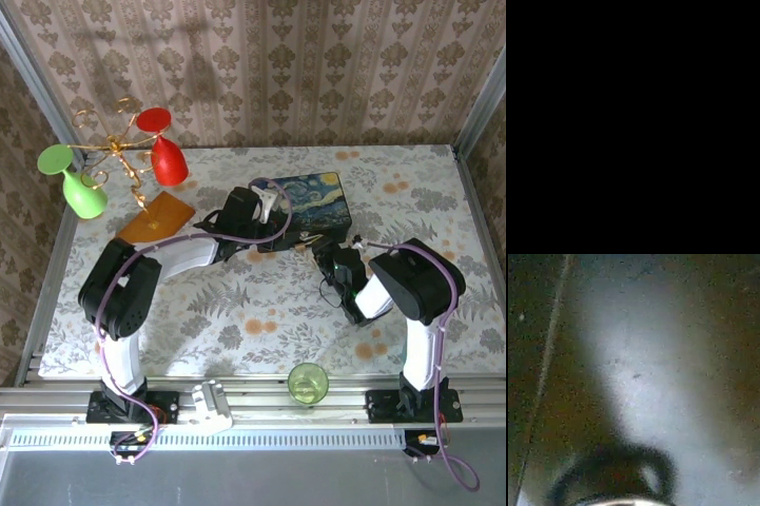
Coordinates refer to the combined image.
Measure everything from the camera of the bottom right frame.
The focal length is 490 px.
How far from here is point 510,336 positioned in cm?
7.1

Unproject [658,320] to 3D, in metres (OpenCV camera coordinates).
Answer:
(0.004, -0.009, 0.071)

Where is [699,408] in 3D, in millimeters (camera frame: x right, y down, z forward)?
(11, 5, 84)

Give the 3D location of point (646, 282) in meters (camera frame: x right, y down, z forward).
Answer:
(0.002, -0.013, 0.067)

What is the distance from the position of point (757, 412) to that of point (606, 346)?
0.03m

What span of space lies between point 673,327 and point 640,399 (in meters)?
0.01

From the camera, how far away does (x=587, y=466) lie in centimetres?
8.9

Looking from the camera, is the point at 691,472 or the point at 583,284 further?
the point at 691,472

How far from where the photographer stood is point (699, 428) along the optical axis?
87 mm

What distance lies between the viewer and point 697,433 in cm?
8.8

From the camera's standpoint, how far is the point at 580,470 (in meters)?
0.09

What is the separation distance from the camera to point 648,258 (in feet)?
0.21

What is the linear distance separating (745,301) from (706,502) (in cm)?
4.8

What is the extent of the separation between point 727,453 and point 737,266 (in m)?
0.04

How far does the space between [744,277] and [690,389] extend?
0.070 ft

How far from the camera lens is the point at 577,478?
0.298 feet

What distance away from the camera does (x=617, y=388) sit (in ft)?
0.26

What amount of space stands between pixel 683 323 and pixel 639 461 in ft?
0.10

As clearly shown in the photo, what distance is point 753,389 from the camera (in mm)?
83
